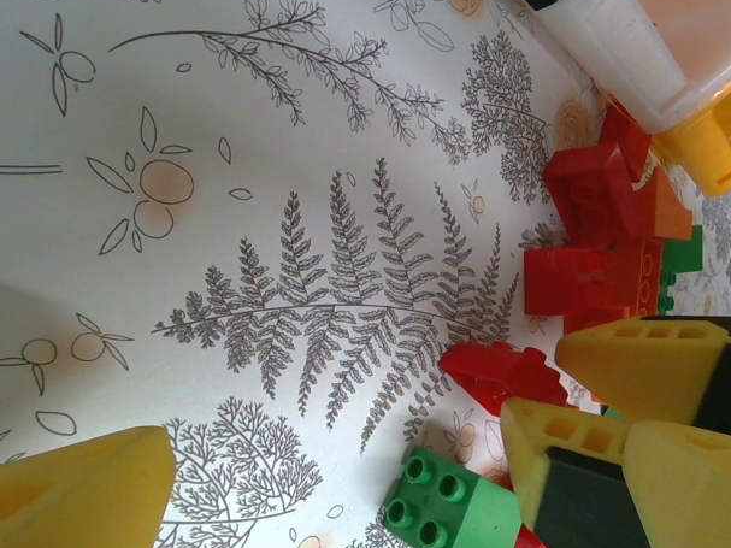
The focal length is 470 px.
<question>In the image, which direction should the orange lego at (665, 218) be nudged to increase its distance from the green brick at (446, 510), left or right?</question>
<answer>right</answer>
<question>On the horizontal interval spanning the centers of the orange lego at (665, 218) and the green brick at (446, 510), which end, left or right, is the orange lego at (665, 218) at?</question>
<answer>right</answer>
